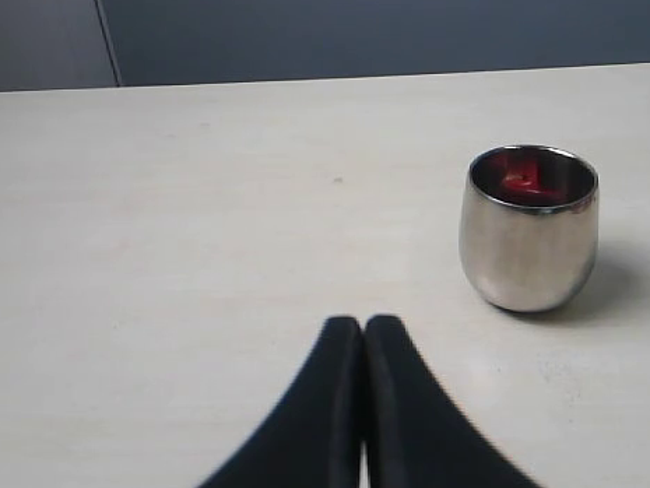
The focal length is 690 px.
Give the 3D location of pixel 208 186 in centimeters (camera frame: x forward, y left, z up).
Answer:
(55.8, 9.4, 4.6)

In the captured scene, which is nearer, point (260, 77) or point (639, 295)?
point (639, 295)

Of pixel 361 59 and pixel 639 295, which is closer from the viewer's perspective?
pixel 639 295

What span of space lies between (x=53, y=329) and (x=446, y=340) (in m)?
0.23

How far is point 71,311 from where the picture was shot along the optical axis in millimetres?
444

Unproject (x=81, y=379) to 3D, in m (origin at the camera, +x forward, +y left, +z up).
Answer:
(0.395, 0.133, -0.074)

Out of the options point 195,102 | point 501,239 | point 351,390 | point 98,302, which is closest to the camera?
point 351,390

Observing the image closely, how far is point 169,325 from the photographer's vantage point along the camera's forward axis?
425 mm

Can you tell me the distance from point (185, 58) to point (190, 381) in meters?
0.73

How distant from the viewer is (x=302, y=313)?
1.393 ft

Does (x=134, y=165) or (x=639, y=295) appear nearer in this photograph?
(x=639, y=295)

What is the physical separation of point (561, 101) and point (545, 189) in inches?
9.93

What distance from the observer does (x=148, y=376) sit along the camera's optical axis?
0.39 m

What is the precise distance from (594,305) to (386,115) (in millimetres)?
300

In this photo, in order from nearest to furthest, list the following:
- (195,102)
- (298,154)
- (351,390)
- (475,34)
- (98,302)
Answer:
(351,390) < (98,302) < (298,154) < (195,102) < (475,34)

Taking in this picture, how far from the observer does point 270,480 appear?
0.237ft

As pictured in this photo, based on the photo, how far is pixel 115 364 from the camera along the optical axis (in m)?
0.40

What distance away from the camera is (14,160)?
0.62 m

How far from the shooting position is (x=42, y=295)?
0.46 m

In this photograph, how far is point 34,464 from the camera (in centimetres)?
35.3

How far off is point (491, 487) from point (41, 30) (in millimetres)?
1046

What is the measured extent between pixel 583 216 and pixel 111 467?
0.880 feet

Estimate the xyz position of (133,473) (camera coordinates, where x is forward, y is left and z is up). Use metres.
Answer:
(0.344, 0.090, -0.108)
